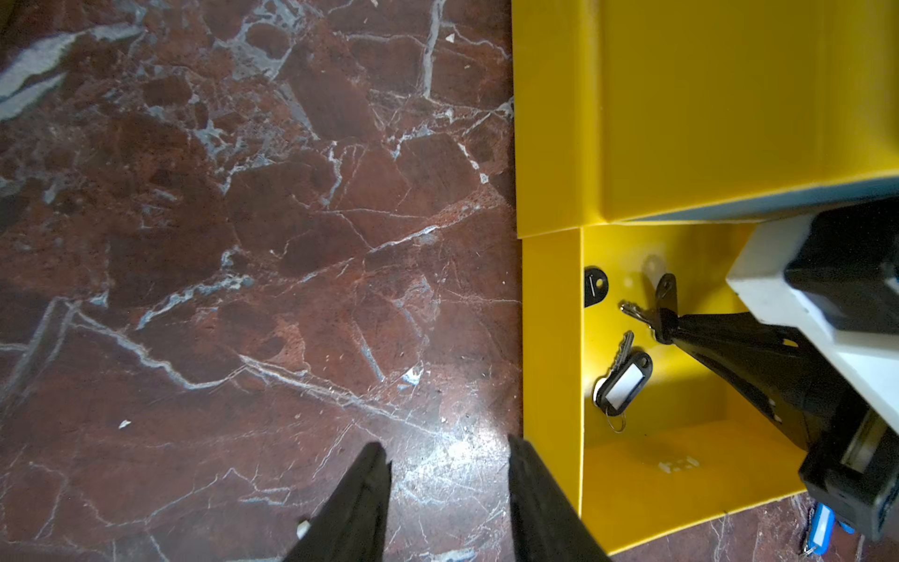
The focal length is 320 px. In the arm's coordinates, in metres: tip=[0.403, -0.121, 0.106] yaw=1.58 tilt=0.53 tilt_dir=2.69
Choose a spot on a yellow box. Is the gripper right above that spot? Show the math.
Yellow box: pixel (697, 461)
Going straight down, the gripper lands at: (406, 371)
Error right in the picture ≈ 0.181 m
Error up in the picture ≈ -0.059 m
Picture right, in the arm's axes = (cos(yaw), sin(yaw)) = (cos(1.58), sin(1.58)) = (-0.009, 1.000)
Picture up, in the arm's axes = (-sin(yaw), cos(yaw)) = (-1.000, -0.009)
Move = error right * picture right + error up * picture up = 0.181 * (-0.009, 1.000) + (-0.059) * (-1.000, -0.009) = (0.057, 0.182) m
New position = tip + move = (0.403, -0.121) + (0.057, 0.182) = (0.460, 0.061) m
Length of the move = sqrt(0.057^2 + 0.182^2) = 0.191 m
Lined up (within 0.02 m)? 0.191 >= 0.02, so no
